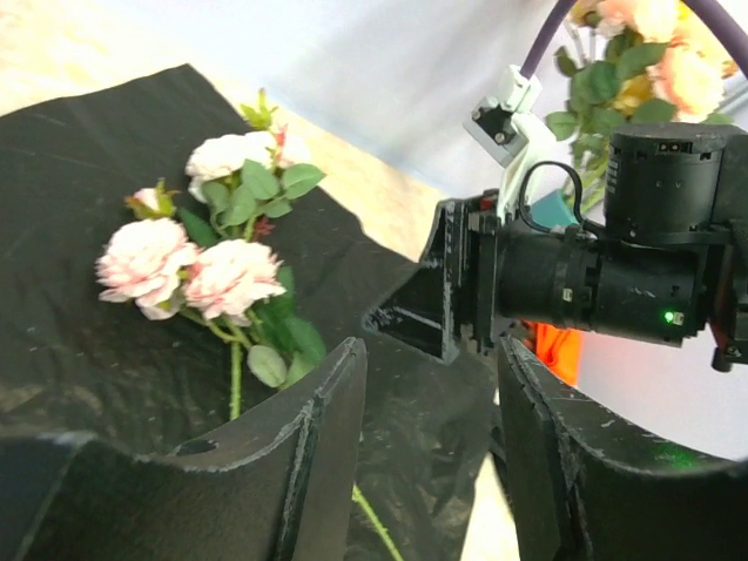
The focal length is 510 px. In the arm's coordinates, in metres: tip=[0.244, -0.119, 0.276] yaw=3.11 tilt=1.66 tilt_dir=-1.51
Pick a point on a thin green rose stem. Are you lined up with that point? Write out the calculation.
Thin green rose stem: pixel (374, 519)
Where the gripper would land if lowered vertically: below the picture
Error right in the picture ≈ 0.192 m
Error up in the picture ≈ 0.083 m
Picture right, in the arm's axes = (cos(yaw), sin(yaw)) = (cos(3.11), sin(3.11)) = (-1.000, 0.032)
Picture up, in the arm's axes = (-sin(yaw), cos(yaw)) = (-0.032, -1.000)
Move = error right × picture right + error up × picture up = 0.192 × (-1.000, 0.032) + 0.083 × (-0.032, -1.000) = (-0.195, -0.077) m
Target = tip + move = (0.244, -0.119) + (-0.195, -0.077) = (0.049, -0.196) m
Length of the move = √((-0.195)² + (-0.077)²) = 0.210 m
Lined up (within 0.02 m)? 0.210 ≥ 0.02, so no
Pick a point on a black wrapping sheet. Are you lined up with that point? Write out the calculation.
Black wrapping sheet: pixel (48, 360)
Where the gripper would land if lowered vertically: below the picture
Error right in the picture ≈ -0.079 m
Error up in the picture ≈ 0.100 m
Picture right, in the arm's axes = (cos(yaw), sin(yaw)) = (cos(3.11), sin(3.11)) = (-1.000, 0.032)
Picture up, in the arm's axes = (-sin(yaw), cos(yaw)) = (-0.032, -1.000)
Move = error right × picture right + error up × picture up = -0.079 × (-1.000, 0.032) + 0.100 × (-0.032, -1.000) = (0.076, -0.103) m
Target = tip + move = (0.244, -0.119) + (0.076, -0.103) = (0.320, -0.222) m
Length of the move = √(0.076² + (-0.103)²) = 0.128 m
Lined up (within 0.02 m)? 0.128 ≥ 0.02, so no
